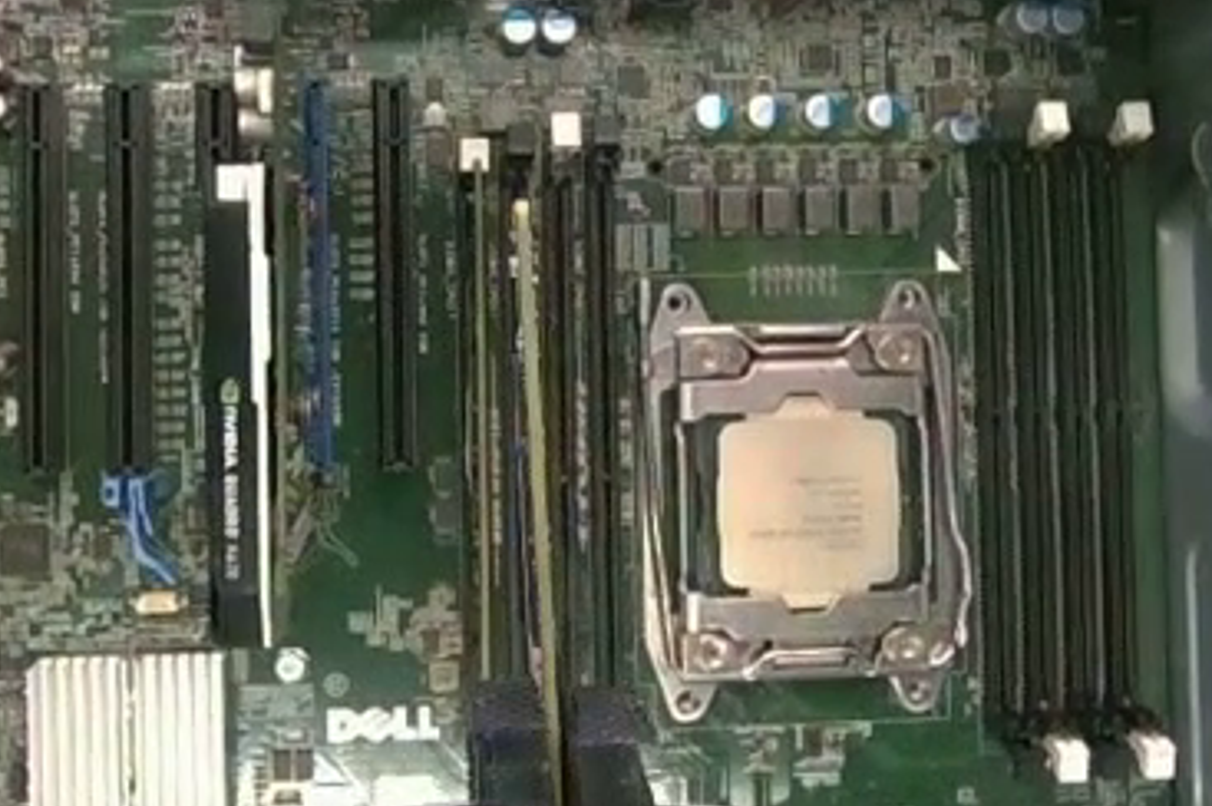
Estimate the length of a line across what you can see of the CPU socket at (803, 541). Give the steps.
Actual span ≈ 8.3 cm
Opposite edges: (794, 326), (809, 679)
Span in the image = √((809 − 794)² + (679 − 326)²) = 353 px
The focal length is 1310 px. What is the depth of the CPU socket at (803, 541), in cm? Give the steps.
Distance = focal length × actual span ÷ span in the image = 1310 × 8.3 ÷ 353 = 30.8 cm
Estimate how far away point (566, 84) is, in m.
0.313
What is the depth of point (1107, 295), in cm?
31.5
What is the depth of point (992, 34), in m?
0.319
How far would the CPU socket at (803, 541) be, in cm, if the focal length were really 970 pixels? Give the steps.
Distance = focal length × actual span ÷ span in the image = 970 × 8.3 ÷ 353 = 22.8 cm
